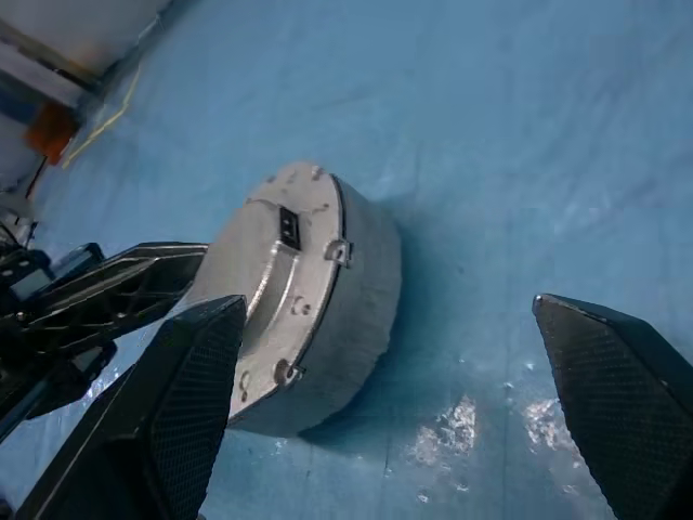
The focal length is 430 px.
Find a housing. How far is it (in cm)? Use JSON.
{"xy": [362, 288], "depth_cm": 14.1}
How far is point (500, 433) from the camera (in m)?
0.13
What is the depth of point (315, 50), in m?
0.31
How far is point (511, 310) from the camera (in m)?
0.14
